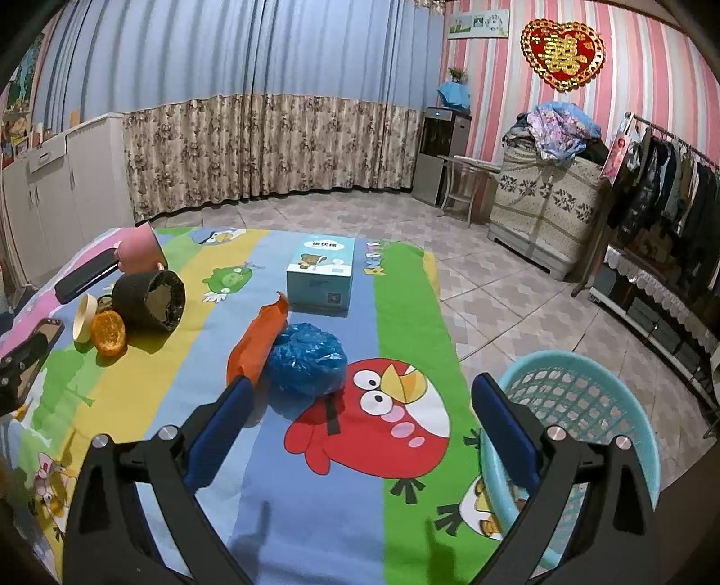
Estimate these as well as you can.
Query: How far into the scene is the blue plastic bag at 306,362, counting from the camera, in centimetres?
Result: ~18.9 centimetres
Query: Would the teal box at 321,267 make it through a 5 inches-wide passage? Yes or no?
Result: Yes
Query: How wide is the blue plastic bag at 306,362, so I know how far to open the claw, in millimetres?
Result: ~58 millimetres
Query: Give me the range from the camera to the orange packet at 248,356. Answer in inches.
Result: ~7.6 inches
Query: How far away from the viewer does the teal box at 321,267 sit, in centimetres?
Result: ~30.2 centimetres
